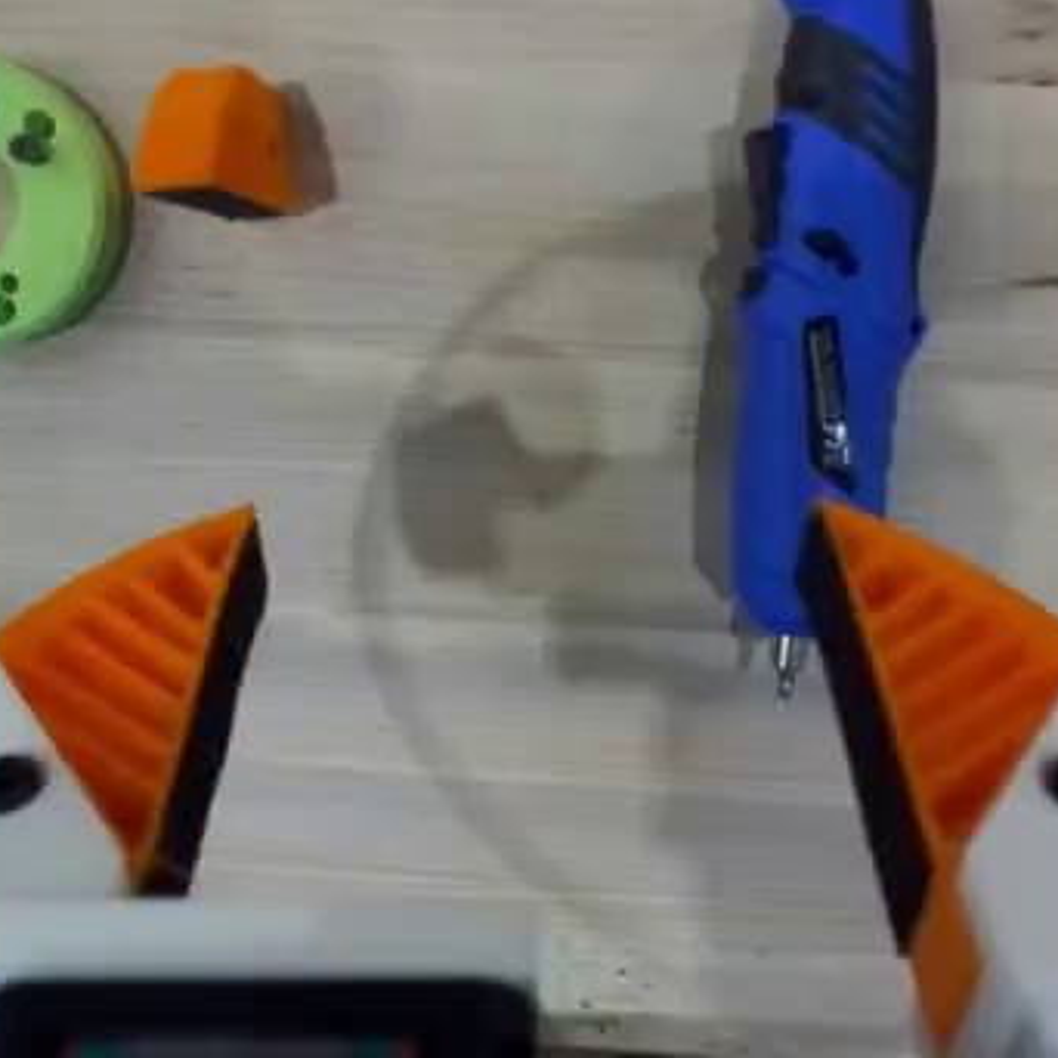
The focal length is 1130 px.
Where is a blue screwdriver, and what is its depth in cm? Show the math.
Location: (842, 286)
Opposite edges: (737, 304), (919, 314)
Size in pixels = sqrt((919 - 737)^2 + (314 - 304)^2) = 182 px
Physical size: about 5.2 cm
Depth = focal length * physical size / size in pixels = 1130 * 5.2 / 182 = 32.3 cm
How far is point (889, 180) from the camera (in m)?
0.318
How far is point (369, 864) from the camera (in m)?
0.396
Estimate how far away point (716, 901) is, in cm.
39.2
